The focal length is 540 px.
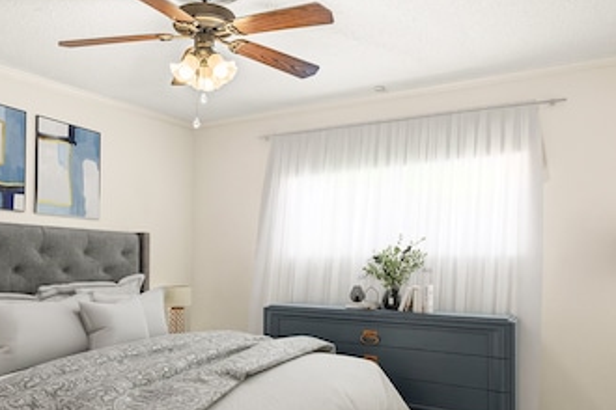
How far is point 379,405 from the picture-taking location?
2820 millimetres

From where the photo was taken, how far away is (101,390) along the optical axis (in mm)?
1901

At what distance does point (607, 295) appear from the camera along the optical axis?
3.50 metres

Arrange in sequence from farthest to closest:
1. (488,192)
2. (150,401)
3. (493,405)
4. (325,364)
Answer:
(488,192) > (493,405) > (325,364) > (150,401)

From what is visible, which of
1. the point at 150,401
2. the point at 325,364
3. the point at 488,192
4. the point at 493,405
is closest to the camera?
the point at 150,401

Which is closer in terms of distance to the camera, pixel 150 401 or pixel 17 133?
pixel 150 401

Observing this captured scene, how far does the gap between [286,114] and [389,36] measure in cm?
167

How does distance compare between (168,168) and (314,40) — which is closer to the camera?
(314,40)

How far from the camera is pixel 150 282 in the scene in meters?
4.56

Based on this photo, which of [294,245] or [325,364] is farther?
[294,245]

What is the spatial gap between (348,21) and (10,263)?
8.40 feet

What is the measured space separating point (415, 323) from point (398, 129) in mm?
1519

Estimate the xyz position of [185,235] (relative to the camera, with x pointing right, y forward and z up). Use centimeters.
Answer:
(-117, 503, -31)

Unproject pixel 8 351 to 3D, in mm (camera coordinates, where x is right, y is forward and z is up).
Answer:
(-1508, 2565, -738)

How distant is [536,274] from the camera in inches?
143

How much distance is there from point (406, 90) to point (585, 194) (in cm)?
146

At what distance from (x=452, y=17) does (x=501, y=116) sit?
112 centimetres

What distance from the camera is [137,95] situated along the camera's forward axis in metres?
4.26

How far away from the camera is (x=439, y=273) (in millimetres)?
3918

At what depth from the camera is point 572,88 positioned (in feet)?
12.3

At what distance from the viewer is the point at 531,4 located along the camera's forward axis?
287 centimetres

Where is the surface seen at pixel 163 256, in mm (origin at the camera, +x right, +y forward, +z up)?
(-1309, 4757, -473)

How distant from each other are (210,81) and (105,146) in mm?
2167
